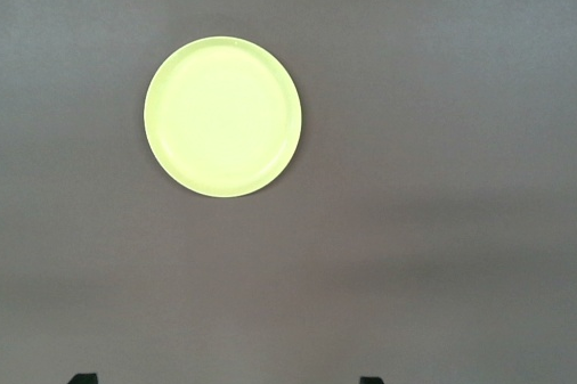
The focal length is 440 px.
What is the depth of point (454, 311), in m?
0.60
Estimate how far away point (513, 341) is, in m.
0.62
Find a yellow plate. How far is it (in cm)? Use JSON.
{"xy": [222, 103], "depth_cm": 52.3}
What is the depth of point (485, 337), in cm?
61.6
